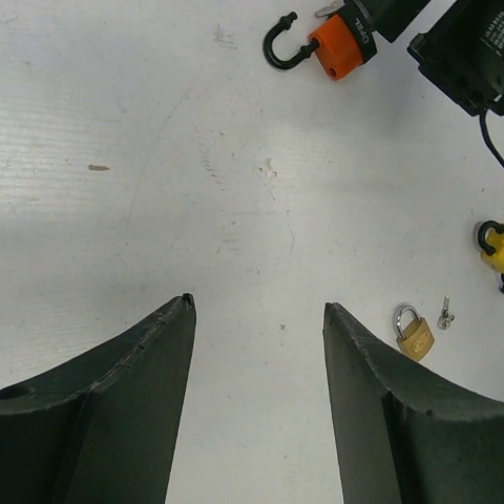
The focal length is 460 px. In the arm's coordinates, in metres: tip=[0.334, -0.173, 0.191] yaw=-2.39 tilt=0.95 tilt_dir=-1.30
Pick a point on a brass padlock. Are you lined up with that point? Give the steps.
Brass padlock: at (415, 340)
Going straight down, the gripper lands at: (121, 265)
Gap right in the image ≈ 0.275 m
Gap up in the image ≈ -0.086 m
Image right, in the arm's axes = (cos(yaw), sin(yaw)) = (cos(-2.39), sin(-2.39)) = (-0.731, -0.683)
Image up, in the arm's axes = (-sin(yaw), cos(yaw)) = (0.683, -0.731)
Move = gap right · image right + gap up · image up = 0.275 · (-0.731, -0.683) + (-0.086) · (0.683, -0.731) = (-0.260, -0.125) m
Goal = tip + move = (0.334, -0.173) + (-0.260, -0.125) = (0.074, -0.298) m
Length of the move = √((-0.260)² + (-0.125)²) = 0.288 m
Lined up (within 0.02 m)? 0.288 ≥ 0.02, so no
